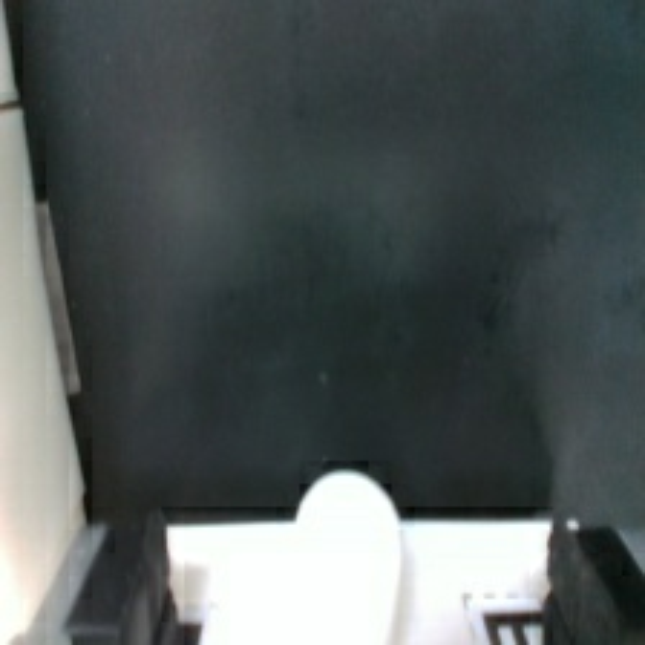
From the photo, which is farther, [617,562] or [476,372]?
[476,372]

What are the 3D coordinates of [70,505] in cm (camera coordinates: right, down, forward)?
(-5.8, 2.4, 10.3)

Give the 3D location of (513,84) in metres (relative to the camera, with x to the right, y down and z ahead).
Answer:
(0.038, -0.026, 0.092)

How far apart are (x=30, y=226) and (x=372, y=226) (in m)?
0.070

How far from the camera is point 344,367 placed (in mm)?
104

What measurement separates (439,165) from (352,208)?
0.019m

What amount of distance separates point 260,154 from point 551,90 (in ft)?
0.196

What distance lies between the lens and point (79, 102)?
0.297 feet

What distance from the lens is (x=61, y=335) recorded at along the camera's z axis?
100 millimetres

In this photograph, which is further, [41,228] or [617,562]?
[41,228]

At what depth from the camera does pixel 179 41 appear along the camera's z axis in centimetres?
8.9

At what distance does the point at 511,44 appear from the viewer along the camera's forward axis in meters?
0.091

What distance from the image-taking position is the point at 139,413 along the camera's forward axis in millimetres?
105

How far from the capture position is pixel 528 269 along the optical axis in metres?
0.100

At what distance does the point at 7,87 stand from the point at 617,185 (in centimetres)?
12.4

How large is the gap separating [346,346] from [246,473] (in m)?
0.030

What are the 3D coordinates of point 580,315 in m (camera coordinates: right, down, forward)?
(0.057, 0.000, 0.103)

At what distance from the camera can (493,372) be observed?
4.14 inches

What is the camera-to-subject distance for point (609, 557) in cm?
7.4
